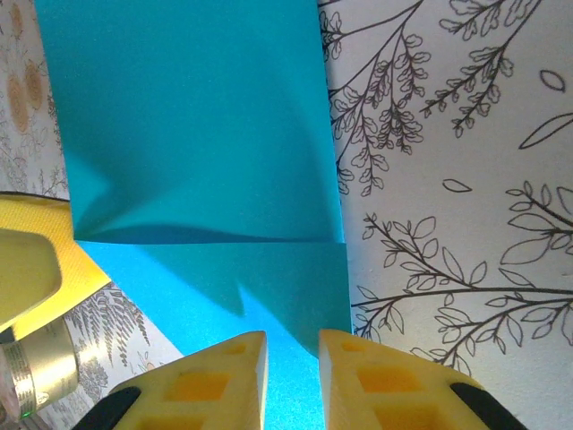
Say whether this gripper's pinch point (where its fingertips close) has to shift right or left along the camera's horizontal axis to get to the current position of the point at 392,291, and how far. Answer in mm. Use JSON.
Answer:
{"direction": "right", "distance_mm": 25}

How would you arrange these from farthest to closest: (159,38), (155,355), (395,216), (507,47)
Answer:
(155,355) → (159,38) → (395,216) → (507,47)

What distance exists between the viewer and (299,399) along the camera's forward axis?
10.9cm

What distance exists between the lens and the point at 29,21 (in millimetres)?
202

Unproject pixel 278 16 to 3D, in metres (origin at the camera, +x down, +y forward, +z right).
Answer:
(-0.051, 0.089, -0.003)

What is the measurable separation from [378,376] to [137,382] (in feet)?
0.16

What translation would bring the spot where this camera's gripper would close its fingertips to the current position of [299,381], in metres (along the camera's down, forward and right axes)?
(0.016, 0.014, 0.002)

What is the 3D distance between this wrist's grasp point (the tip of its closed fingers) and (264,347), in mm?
12

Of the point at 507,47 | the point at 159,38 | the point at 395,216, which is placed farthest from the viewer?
the point at 159,38

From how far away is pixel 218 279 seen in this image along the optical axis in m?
0.11

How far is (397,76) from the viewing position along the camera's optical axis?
3.00 inches

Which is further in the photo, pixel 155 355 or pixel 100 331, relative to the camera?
pixel 100 331

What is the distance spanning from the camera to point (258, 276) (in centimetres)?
10.6

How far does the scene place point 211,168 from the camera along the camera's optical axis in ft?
0.35

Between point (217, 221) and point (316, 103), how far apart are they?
47 mm

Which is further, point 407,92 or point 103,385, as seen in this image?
point 103,385

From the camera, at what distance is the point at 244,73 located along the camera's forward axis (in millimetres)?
97

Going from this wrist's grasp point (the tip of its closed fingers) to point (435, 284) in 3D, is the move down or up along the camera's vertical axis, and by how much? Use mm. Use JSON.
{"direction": "up", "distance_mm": 20}

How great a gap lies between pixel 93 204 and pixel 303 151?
8.4 centimetres

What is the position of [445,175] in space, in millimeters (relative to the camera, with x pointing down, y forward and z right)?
(-8, 74, 33)

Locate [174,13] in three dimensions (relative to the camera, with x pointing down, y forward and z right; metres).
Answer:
(-0.061, 0.105, -0.035)

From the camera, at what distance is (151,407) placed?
0.06 meters

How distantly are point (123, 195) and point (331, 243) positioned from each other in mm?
77

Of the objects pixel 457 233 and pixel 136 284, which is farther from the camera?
pixel 136 284

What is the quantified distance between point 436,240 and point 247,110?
0.198 ft

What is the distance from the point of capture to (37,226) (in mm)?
126
